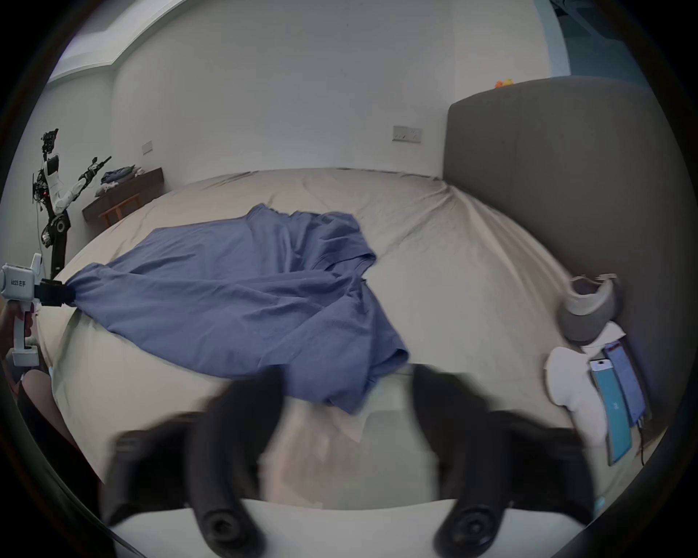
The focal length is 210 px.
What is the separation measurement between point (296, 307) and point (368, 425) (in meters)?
0.150

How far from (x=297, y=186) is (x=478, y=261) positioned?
0.686m

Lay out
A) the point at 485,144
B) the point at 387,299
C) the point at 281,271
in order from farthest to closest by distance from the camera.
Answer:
1. the point at 485,144
2. the point at 281,271
3. the point at 387,299

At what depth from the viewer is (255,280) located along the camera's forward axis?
265 millimetres

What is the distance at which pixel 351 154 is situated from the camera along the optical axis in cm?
112.0

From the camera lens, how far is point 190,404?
133 millimetres

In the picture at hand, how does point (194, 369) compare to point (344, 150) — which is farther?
point (344, 150)

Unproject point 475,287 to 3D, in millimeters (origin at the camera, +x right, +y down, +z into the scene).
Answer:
(189, 13, 271)

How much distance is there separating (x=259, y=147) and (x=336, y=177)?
692 mm

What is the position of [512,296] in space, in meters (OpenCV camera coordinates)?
(0.251, 0.026, 0.253)

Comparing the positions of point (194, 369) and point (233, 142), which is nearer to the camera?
point (194, 369)

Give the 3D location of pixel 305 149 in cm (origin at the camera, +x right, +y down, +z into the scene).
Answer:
(-27.4, -81.3, 110.9)

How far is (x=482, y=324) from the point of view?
214mm

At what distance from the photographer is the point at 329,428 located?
13.5cm

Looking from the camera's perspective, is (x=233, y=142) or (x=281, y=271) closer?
(x=281, y=271)

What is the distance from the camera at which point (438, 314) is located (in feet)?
0.758

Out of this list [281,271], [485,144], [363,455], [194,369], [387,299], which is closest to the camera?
[363,455]

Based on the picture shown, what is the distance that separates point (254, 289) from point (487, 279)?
0.350 meters

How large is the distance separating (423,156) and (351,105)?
21.15 inches

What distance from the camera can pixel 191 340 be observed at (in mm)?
192

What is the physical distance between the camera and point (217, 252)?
0.338m

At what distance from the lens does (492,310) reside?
0.232 meters

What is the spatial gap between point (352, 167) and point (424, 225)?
3.075 ft
